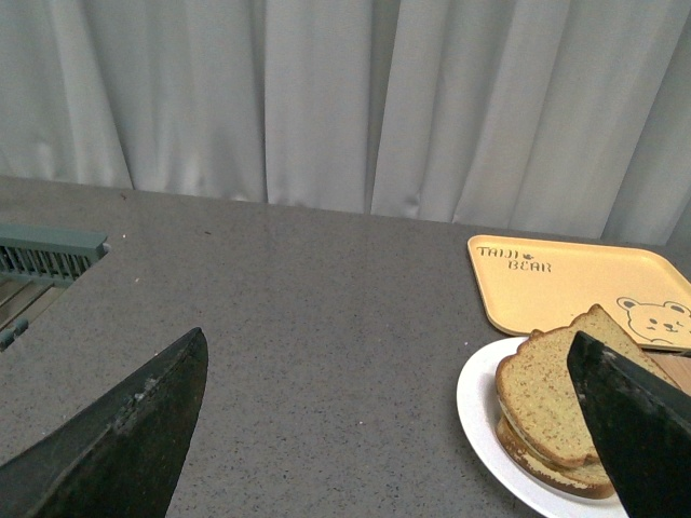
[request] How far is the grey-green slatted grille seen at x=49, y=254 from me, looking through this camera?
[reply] That's 0.645 m.
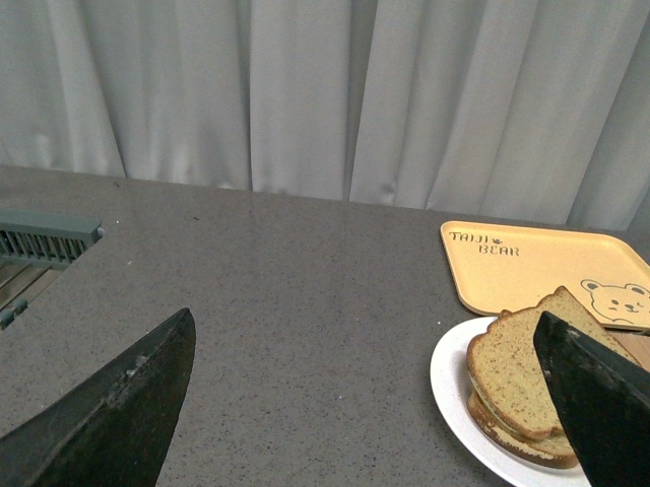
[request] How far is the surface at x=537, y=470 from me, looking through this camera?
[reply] That's 0.335 m.
